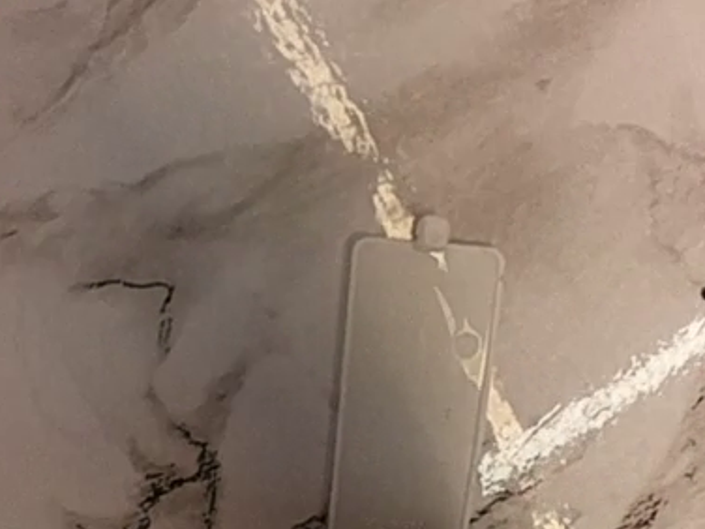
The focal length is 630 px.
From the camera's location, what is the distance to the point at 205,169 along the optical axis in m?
0.095

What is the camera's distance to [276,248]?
0.096 meters

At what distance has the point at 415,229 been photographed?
9.7cm

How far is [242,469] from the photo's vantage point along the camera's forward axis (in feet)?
0.326

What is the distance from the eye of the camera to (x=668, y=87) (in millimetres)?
97

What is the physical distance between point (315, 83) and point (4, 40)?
0.176ft

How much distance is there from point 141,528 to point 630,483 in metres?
0.088

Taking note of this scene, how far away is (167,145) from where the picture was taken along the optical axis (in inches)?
3.71

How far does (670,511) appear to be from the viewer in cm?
10.4

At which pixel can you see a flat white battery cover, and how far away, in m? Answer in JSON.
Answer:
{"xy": [409, 417], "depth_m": 0.100}

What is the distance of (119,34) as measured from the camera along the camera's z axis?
92mm

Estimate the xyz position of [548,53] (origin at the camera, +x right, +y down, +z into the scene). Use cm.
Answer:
(3.2, -3.4, 9.6)

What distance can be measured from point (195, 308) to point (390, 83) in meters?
0.046

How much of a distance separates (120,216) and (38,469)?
0.156ft

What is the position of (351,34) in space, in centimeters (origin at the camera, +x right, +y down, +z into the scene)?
(0.0, -3.6, 9.4)
